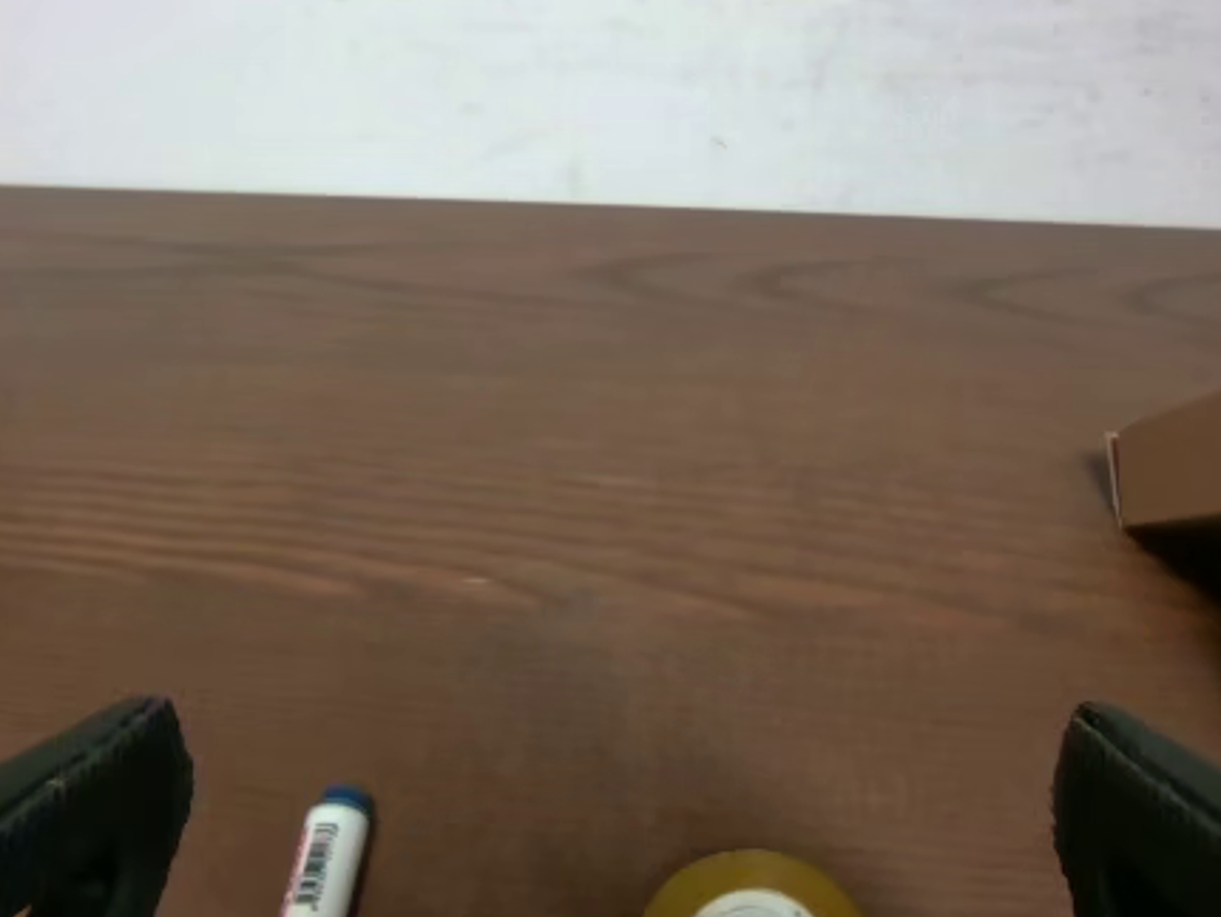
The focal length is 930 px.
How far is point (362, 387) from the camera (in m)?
0.42
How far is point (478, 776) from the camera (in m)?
0.26
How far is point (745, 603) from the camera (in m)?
0.31
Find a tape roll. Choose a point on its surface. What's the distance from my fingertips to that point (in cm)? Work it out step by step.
Where the fingertips would meet: at (597, 754), depth ≈ 9.5 cm
Tape roll: at (753, 892), depth ≈ 21.4 cm
Forward = object depth - fingertip depth = 21.4 - 9.5 = 11.9 cm
Right of the fingertips ≈ 3.5 cm
Down from the fingertips ≈ 7.5 cm
Straight-line distance = √(forward² + right² + down²) = √(11.9² + 3.5² + 7.5²) = 14.5 cm
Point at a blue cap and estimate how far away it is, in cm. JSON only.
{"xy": [336, 796], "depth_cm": 23.9}
